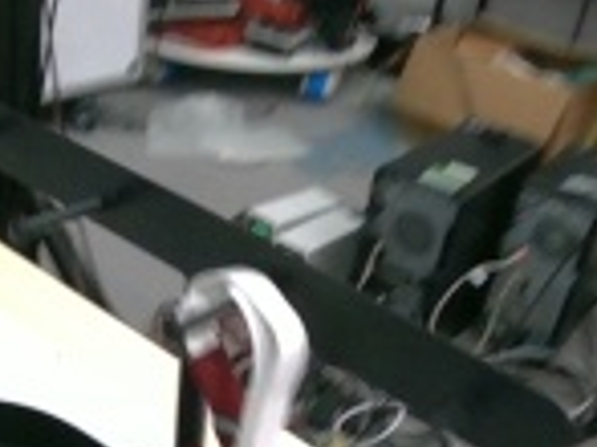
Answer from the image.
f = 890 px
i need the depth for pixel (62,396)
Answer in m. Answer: Approximately 0.473 meters
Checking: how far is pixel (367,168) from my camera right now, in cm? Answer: Approximately 260.5 centimeters
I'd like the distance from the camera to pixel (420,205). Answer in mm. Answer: Approximately 1589 millimeters
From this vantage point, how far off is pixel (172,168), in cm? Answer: Approximately 241.5 centimeters
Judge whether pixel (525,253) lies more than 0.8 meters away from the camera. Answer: Yep
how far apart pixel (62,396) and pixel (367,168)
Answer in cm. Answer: Approximately 217.0 centimeters
